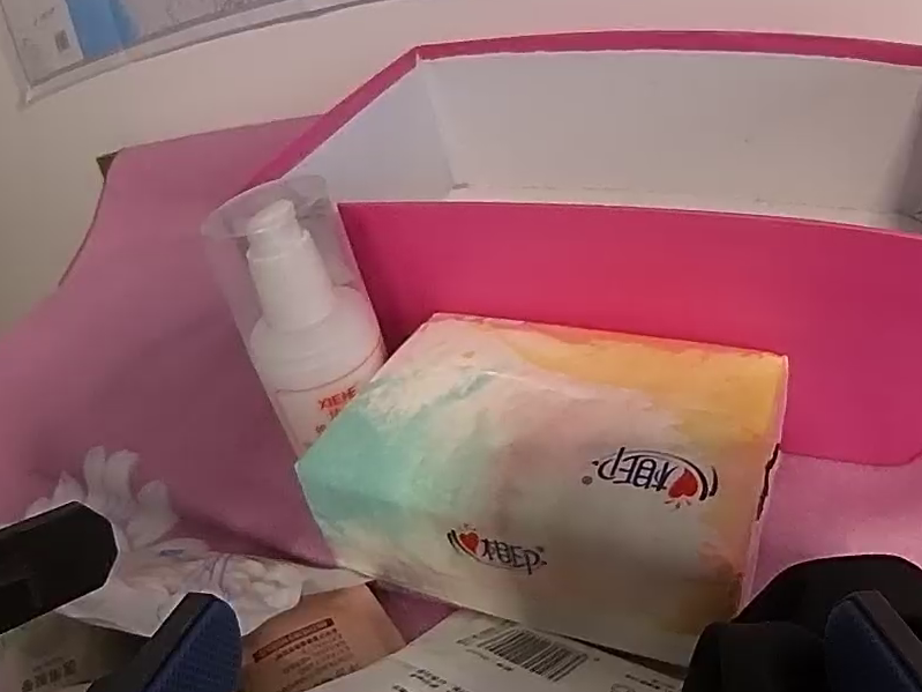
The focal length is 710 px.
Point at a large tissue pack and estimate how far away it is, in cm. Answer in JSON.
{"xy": [564, 481], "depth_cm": 17.4}
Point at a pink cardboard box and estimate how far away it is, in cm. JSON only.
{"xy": [782, 194], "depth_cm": 34.9}
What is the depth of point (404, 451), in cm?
19.0
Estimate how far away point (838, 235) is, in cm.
17.5
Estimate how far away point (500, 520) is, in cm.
17.3
